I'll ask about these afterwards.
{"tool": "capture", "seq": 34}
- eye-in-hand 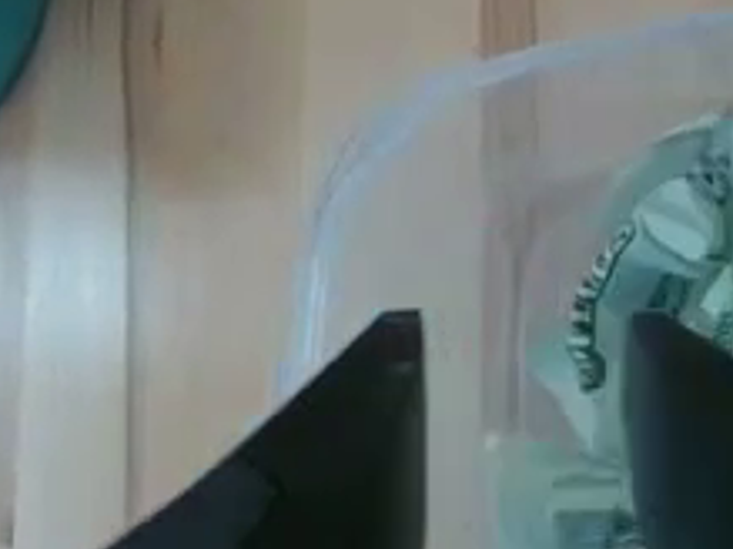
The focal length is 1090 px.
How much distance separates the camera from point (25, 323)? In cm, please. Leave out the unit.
28.3
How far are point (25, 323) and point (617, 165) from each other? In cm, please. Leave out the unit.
16.2
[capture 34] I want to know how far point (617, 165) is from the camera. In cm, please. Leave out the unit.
19.3
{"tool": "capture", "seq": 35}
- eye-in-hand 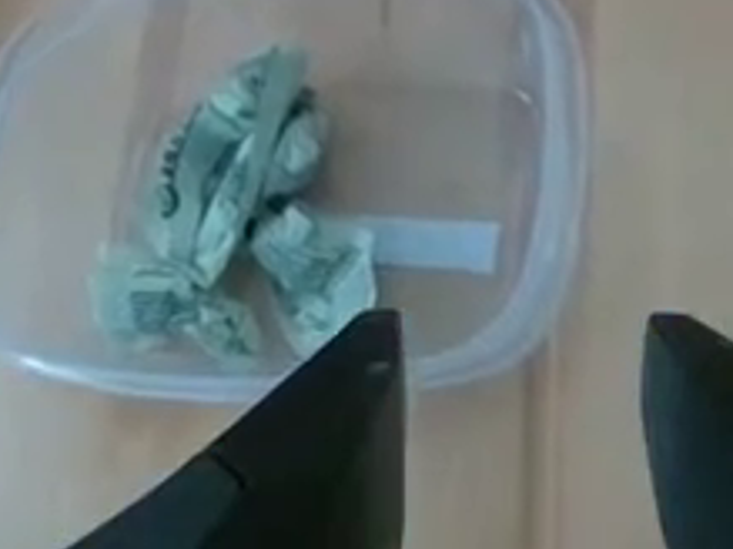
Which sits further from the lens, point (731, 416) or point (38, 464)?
point (38, 464)
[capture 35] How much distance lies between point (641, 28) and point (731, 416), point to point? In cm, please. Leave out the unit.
19.2
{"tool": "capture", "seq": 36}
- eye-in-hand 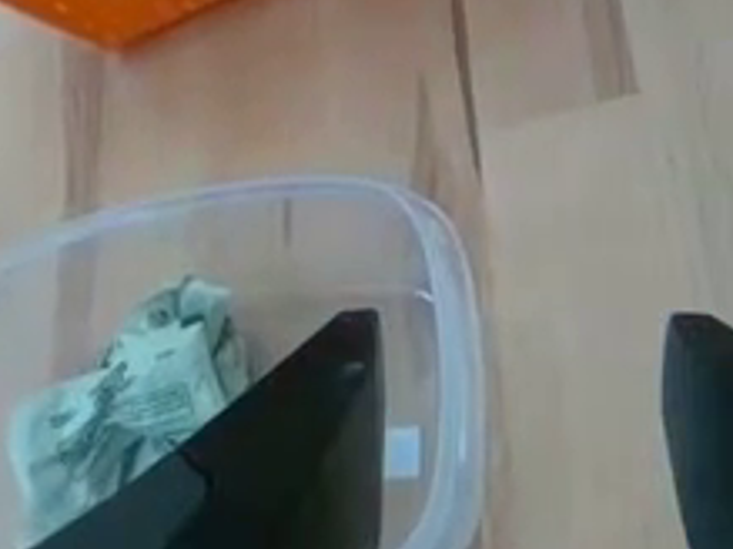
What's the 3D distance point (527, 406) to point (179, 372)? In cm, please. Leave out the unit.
8.2
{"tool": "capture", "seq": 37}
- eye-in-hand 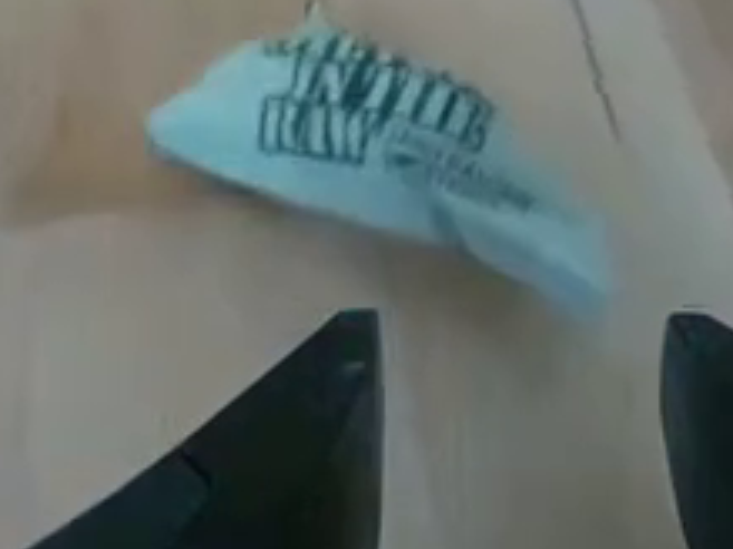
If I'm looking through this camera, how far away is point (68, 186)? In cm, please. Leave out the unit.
13.2
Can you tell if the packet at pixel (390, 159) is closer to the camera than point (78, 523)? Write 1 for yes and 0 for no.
0
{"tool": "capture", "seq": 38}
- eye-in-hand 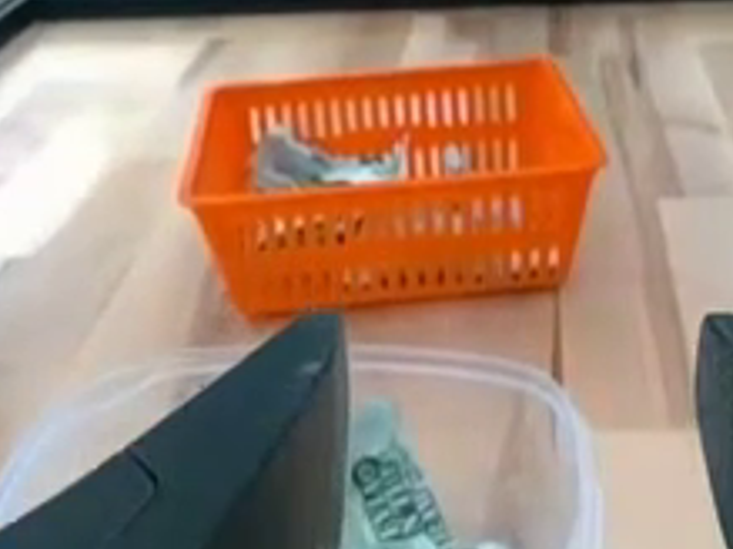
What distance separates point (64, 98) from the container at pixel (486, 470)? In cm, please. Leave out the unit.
29.1
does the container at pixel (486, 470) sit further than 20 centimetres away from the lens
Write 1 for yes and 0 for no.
1
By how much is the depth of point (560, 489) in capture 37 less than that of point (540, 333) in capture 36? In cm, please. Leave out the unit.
14.1
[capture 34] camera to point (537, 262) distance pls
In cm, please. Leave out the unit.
20.2
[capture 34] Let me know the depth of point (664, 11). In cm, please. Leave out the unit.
19.0
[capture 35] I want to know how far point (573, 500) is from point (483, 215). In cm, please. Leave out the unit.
6.9
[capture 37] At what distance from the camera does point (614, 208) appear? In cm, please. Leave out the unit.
13.4
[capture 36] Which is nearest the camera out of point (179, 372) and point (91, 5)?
point (179, 372)
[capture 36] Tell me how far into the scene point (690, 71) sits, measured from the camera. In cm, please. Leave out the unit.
26.8
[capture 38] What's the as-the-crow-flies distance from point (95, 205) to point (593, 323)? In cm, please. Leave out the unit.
19.2
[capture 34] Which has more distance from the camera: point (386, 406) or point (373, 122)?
point (373, 122)
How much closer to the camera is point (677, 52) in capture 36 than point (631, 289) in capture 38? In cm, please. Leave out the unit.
6.2
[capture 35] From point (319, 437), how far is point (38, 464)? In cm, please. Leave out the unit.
22.8
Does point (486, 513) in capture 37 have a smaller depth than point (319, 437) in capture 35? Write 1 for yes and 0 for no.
0
